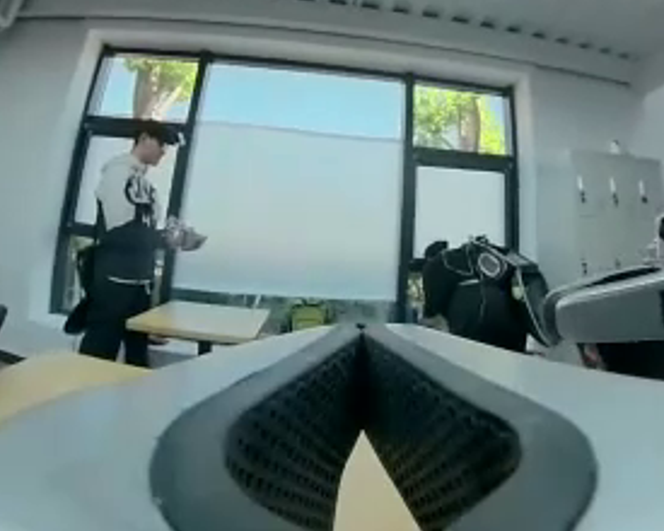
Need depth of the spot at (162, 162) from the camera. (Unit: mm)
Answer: 2569 millimeters.
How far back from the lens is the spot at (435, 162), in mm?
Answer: 2695 millimeters.
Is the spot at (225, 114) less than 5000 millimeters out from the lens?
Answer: Yep.
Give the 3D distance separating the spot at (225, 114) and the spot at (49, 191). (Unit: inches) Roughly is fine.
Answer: 57 inches.
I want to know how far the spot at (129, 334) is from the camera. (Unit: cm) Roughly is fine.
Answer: 188 centimeters.
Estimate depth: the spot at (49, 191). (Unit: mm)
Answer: 2296 millimeters.
